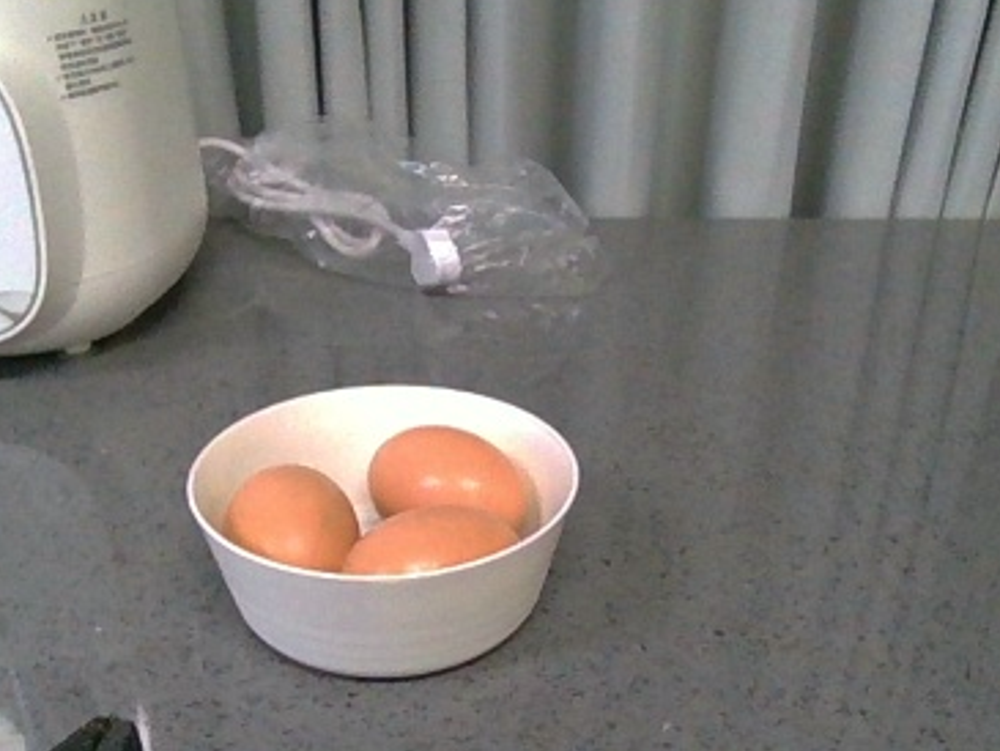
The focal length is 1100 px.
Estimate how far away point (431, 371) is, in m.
0.514
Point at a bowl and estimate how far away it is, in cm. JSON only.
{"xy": [409, 626], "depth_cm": 29.8}
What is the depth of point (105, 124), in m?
0.467
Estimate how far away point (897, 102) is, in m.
0.699
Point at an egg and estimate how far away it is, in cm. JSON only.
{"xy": [428, 464], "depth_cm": 35.3}
